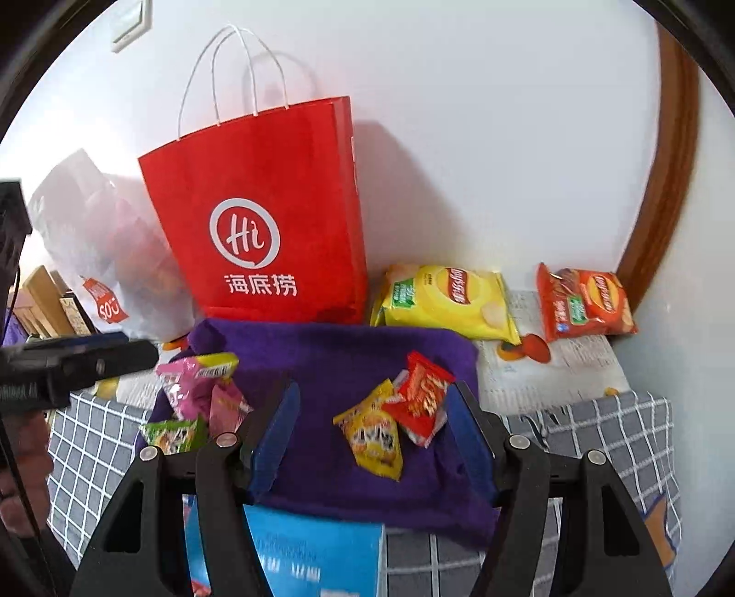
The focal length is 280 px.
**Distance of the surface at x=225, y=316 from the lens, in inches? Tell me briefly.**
Along the camera's viewing axis, the surface at x=225, y=316 is 13.5 in out.

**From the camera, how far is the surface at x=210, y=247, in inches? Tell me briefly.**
Along the camera's viewing axis, the surface at x=210, y=247 is 10.6 in out.

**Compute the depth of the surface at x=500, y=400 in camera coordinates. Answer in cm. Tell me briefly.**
The range from the camera to the surface at x=500, y=400 is 27.9 cm.

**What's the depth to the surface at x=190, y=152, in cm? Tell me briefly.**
The surface at x=190, y=152 has a depth from the camera of 19.1 cm.

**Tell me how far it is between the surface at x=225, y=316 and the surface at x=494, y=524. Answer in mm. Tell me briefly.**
From the surface at x=225, y=316 to the surface at x=494, y=524 it is 385 mm.

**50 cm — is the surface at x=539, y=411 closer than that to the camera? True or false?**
true

